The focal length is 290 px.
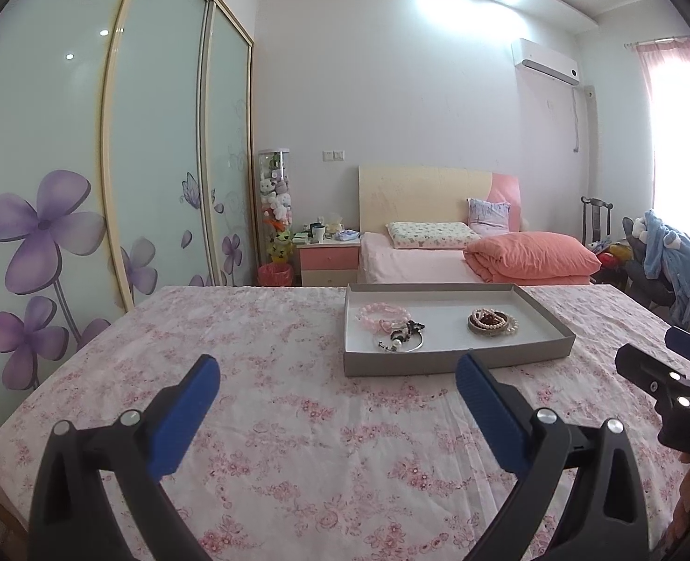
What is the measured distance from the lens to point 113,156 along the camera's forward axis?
2.252 feet

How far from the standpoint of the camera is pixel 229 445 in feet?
0.702

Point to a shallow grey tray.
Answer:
(457, 364)

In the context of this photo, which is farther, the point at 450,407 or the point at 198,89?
the point at 198,89

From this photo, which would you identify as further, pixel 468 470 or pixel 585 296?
pixel 585 296

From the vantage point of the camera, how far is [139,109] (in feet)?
2.524

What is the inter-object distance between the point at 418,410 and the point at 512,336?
216mm

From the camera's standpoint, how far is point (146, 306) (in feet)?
1.556

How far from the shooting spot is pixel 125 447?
0.048 metres

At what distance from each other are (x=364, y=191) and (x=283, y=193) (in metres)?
0.632

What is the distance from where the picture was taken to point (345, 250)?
2.065 metres

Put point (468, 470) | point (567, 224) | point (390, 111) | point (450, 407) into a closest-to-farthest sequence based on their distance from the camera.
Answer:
point (468, 470), point (450, 407), point (390, 111), point (567, 224)

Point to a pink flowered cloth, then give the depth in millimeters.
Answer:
(256,421), 246 millimeters

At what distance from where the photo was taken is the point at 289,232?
2197 mm

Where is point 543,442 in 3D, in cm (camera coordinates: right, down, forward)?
(5.2, 4.3, 5.3)

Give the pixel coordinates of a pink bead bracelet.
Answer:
(383, 311)

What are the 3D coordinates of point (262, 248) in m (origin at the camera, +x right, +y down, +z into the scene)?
(-0.720, -0.282, 2.433)

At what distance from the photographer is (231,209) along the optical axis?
1803 millimetres

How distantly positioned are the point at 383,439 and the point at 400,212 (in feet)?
7.102

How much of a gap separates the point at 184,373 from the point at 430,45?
279.3 centimetres
